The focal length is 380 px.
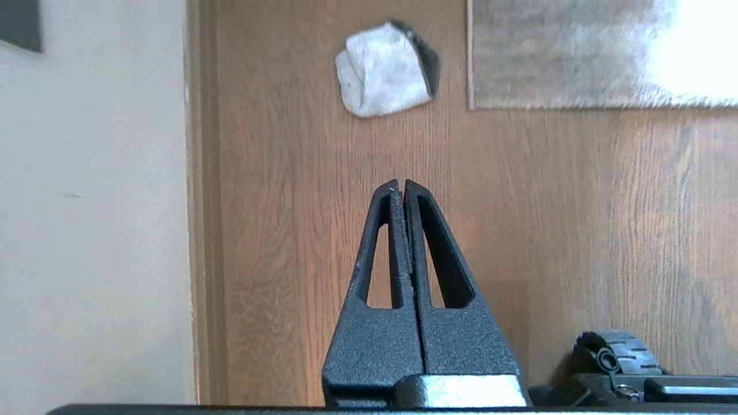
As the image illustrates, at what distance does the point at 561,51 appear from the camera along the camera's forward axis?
578mm

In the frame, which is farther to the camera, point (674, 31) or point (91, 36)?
point (674, 31)

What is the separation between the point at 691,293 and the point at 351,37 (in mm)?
669

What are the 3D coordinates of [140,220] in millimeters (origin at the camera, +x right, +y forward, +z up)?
(-257, 432, -9)

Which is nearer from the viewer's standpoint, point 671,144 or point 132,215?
point 132,215

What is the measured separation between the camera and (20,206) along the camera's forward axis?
0.281m

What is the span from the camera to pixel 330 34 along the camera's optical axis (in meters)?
0.593

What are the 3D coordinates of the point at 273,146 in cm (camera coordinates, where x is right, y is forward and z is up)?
(-14.8, 60.3, 10.6)

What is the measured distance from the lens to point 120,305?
40.1 centimetres

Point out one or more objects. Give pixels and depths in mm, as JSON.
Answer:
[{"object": "base wheel", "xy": [617, 352], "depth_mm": 502}, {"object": "cloth", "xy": [383, 72], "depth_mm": 552}]

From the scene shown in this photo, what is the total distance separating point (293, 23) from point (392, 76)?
18.3 cm

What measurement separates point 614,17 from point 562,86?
0.129m

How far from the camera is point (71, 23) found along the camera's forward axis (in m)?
0.328

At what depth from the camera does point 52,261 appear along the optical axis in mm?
311

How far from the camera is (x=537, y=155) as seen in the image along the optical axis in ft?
1.965

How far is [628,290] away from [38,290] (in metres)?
0.750

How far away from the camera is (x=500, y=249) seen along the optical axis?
1.995ft
